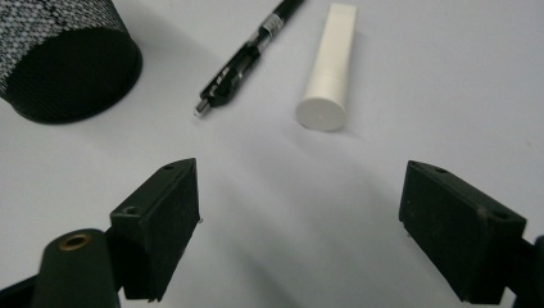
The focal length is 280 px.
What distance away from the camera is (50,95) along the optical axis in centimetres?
14.8

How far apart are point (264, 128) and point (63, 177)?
112 mm

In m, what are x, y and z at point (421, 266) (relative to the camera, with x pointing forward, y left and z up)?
(0.122, -0.066, -0.049)

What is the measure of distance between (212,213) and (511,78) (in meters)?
0.196

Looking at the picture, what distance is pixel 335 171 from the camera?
14.5 centimetres

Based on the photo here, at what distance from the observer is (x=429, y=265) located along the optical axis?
0.400ft

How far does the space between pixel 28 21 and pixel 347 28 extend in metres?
0.160

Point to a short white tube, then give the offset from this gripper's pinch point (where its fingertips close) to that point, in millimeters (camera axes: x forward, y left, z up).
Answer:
(330, 71), offset (35, -22, 52)

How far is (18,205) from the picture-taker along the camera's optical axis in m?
0.141

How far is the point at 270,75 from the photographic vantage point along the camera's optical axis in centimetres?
17.9

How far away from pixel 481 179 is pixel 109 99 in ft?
0.696

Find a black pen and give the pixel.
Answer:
[248,58]

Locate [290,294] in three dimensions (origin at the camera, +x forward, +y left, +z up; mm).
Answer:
(118, -8, -59)

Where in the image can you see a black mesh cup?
[66,60]

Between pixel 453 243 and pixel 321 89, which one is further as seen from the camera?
pixel 321 89

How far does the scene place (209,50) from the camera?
19.2 cm

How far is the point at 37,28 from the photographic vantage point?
127mm

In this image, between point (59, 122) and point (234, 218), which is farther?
point (59, 122)

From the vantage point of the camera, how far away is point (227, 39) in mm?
197

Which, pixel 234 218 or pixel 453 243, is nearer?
pixel 453 243
